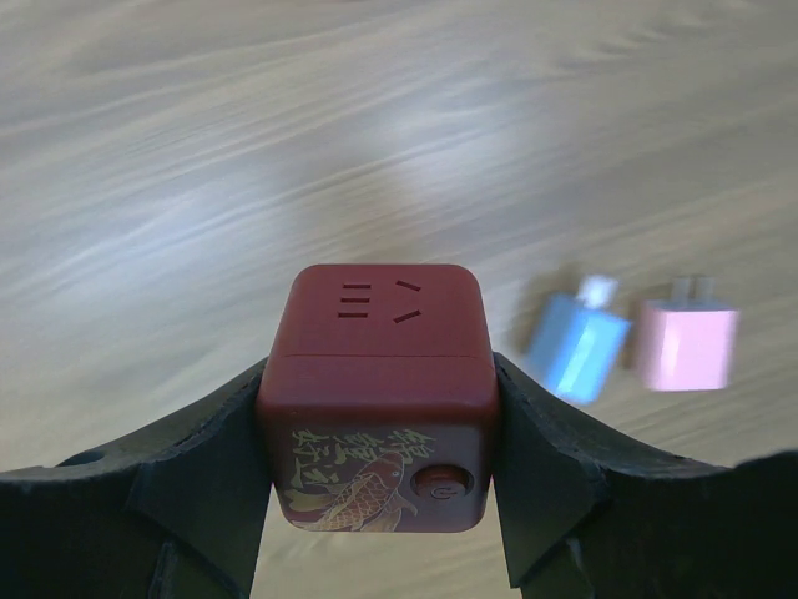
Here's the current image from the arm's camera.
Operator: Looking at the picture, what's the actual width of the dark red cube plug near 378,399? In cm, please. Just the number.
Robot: 5.4
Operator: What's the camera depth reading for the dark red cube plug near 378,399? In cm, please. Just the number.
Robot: 10.8
